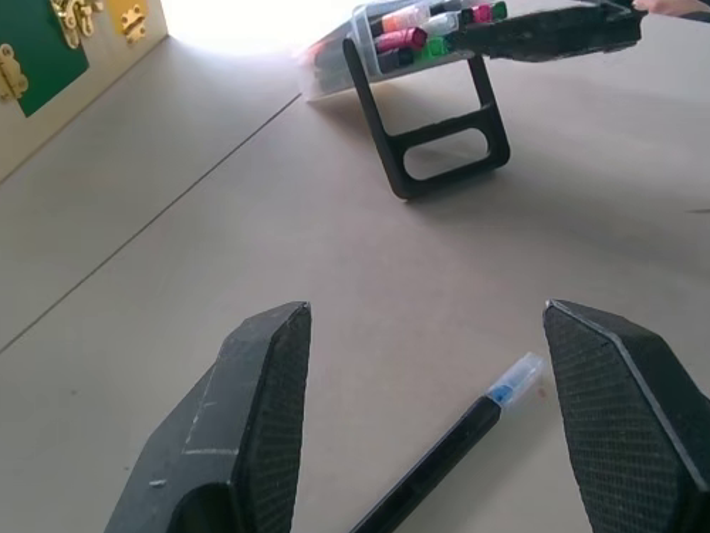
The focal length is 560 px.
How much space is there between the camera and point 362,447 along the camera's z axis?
0.678ft

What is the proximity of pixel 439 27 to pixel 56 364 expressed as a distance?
0.23 m

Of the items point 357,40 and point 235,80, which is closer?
point 357,40

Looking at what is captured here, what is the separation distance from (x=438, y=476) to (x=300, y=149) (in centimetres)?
22.4

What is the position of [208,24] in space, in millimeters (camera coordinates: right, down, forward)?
(-123, -202, 481)

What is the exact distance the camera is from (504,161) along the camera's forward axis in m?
0.32

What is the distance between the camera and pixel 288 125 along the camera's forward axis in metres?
0.37

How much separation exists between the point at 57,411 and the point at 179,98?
0.25m

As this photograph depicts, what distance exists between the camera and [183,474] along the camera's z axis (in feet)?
0.20

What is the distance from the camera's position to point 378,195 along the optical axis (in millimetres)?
318

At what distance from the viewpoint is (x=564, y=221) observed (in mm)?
300

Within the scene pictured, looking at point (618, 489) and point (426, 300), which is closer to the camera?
point (618, 489)

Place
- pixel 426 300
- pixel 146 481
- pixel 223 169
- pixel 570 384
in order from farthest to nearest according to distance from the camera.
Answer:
pixel 223 169, pixel 426 300, pixel 570 384, pixel 146 481

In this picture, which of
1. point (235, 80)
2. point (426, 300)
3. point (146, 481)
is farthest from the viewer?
point (235, 80)

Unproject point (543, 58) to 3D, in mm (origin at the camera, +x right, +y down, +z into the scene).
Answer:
(79, -87, 237)

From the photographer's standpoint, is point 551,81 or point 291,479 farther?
point 551,81

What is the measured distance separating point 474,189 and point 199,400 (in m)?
0.27

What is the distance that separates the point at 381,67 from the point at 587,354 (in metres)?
0.23

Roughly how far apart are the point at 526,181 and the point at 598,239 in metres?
0.06

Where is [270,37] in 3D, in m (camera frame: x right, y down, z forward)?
(-0.068, -0.185, 0.464)

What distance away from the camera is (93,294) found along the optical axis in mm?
265

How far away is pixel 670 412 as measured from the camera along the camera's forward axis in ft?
0.20

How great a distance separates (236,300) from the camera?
0.856 ft
